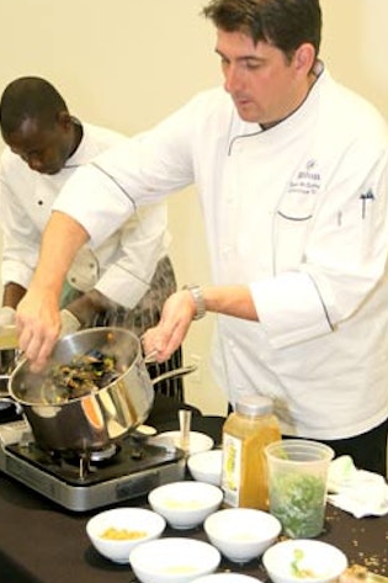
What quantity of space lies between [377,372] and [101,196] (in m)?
0.65

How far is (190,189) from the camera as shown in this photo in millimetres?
3263

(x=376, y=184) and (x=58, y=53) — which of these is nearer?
(x=376, y=184)

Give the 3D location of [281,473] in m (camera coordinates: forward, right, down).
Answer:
(1.24, 0.12, 0.26)

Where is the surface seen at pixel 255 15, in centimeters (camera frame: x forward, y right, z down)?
(142, 10, -45)

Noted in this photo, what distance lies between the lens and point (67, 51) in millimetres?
3627

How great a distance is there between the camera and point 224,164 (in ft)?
5.51

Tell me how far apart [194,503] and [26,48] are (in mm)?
3001

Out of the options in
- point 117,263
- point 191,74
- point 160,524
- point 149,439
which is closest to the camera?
point 160,524

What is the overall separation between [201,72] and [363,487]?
2000 mm

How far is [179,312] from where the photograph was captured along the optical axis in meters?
1.40

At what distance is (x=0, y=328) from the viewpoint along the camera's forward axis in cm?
177

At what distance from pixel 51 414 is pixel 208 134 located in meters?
0.68

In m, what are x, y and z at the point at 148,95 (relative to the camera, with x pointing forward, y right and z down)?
(3.27, -0.17, -0.73)

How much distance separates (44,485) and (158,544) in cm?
25

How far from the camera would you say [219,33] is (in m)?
1.49

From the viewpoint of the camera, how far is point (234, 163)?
1.65 metres

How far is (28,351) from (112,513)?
321 millimetres

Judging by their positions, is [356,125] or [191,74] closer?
[356,125]

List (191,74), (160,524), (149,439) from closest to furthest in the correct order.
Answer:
1. (160,524)
2. (149,439)
3. (191,74)

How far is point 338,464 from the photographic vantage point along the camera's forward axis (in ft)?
4.66

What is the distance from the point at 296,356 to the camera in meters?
1.64

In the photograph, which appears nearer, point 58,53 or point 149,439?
point 149,439
